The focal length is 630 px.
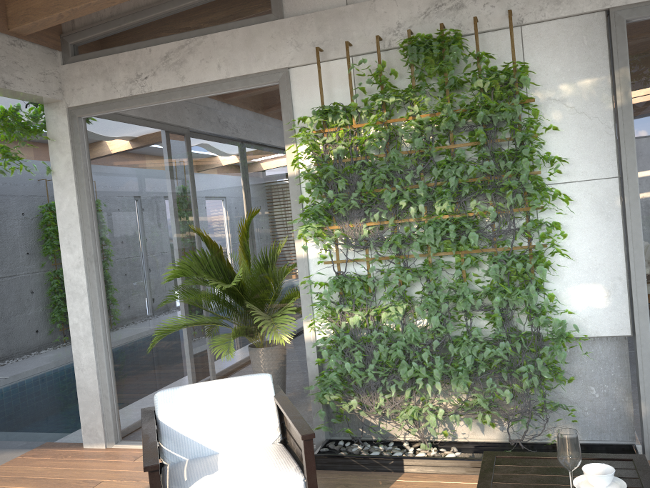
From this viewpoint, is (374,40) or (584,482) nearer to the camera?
(584,482)

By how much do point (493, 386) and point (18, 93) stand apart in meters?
3.78

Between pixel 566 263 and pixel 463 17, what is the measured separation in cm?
162

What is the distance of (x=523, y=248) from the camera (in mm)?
3767

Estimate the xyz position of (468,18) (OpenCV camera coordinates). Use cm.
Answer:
(88, -138, 388)

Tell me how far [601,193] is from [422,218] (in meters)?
1.06

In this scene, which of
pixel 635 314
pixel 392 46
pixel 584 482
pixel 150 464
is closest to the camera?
pixel 584 482

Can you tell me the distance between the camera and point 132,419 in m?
4.91

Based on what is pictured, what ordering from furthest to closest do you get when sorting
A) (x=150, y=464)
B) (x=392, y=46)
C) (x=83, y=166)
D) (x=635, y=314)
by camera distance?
(x=83, y=166) → (x=392, y=46) → (x=635, y=314) → (x=150, y=464)

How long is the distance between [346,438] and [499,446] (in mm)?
1041

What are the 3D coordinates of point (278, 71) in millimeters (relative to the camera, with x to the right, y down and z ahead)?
(-318, -1169, 4306)

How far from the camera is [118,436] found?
4963mm

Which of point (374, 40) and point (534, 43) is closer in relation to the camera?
point (534, 43)

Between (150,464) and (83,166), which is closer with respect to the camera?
(150,464)

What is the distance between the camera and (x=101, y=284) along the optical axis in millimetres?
4917

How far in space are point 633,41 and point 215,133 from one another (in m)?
2.74

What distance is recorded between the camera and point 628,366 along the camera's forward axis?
12.5ft

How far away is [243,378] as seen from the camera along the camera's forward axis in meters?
3.60

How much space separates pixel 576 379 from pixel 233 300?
2.33m

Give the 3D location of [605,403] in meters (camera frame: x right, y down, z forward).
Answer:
(1.72, 0.98, 3.88)

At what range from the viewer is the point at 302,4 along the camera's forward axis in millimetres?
4241

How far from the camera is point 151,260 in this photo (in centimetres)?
476

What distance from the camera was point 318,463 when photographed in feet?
13.4
